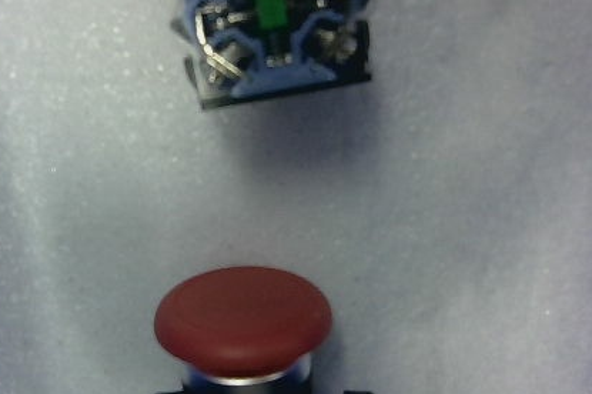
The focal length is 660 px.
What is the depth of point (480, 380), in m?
0.173
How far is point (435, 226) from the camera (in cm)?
16.3
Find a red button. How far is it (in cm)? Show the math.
Location: (233, 321)
Edge pixels: (156, 321), (331, 321)
Apparent size = 331 - 156 = 175 px
Actual size ≈ 3.8 cm
Depth = focal length × actual size / apparent size = 660 × 3.8 / 175 = 14.3 cm
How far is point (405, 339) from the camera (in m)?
0.172
